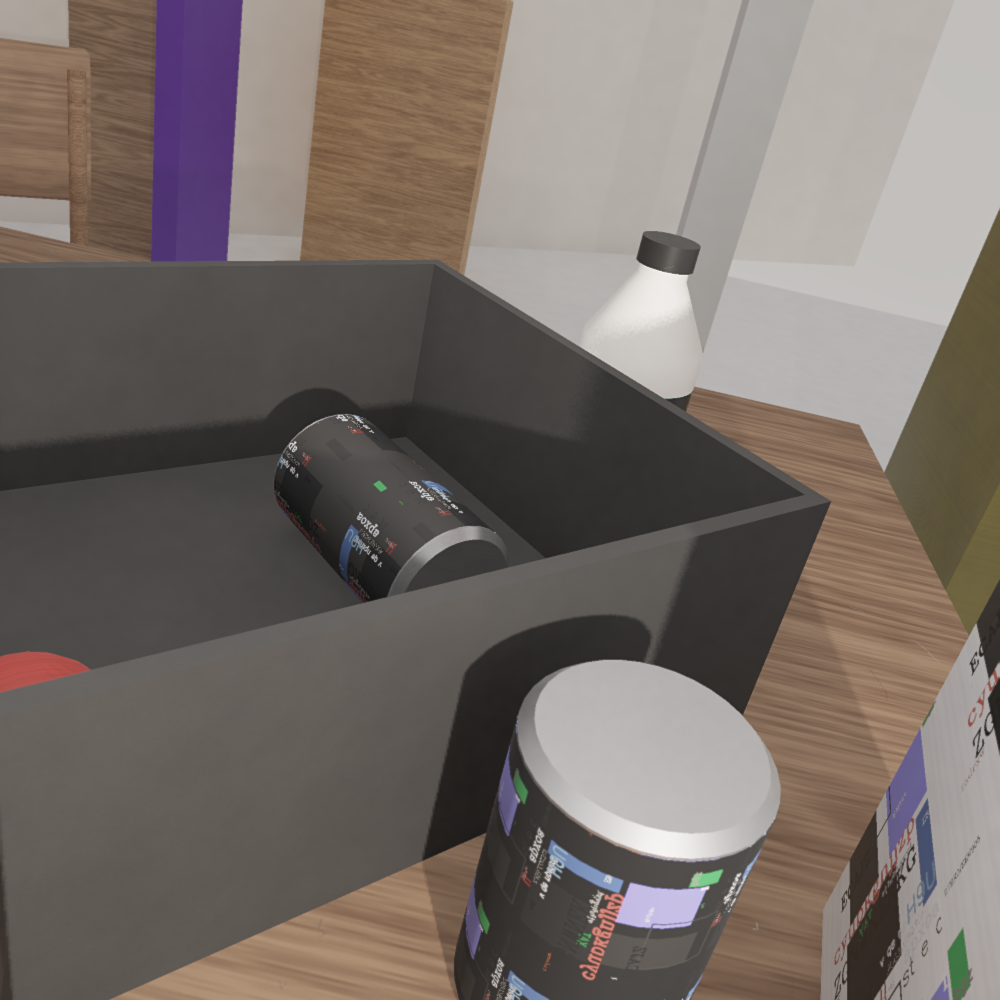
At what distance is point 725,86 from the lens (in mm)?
1629

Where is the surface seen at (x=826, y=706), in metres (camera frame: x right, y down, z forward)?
(0.161, 0.102, 0.479)

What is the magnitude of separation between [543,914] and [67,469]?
37.1 cm

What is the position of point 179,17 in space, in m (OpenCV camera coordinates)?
(-0.744, -1.120, 2.257)

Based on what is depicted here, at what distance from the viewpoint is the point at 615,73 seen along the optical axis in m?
4.144

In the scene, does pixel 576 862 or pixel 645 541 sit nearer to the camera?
pixel 576 862

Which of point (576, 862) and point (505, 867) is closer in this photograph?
point (576, 862)

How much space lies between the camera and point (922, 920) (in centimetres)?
26.5

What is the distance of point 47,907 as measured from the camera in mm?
253

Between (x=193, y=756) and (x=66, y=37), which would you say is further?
(x=66, y=37)

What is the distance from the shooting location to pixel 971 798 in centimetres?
25.9

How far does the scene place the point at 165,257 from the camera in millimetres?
2531

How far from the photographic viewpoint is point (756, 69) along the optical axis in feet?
5.289

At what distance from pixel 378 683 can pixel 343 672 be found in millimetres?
15

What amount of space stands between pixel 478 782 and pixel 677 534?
0.373 ft

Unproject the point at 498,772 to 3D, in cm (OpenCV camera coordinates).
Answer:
(-0.1, 9.9, 35.2)

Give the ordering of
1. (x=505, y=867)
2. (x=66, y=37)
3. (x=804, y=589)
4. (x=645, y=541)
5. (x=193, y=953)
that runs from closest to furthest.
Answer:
(x=505, y=867)
(x=193, y=953)
(x=645, y=541)
(x=804, y=589)
(x=66, y=37)

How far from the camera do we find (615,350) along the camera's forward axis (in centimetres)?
49.2

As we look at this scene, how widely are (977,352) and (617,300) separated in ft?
3.237

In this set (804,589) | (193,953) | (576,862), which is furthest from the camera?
(804,589)

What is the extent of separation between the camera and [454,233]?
11.318 ft

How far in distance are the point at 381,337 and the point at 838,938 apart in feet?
1.321

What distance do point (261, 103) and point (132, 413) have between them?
3388mm
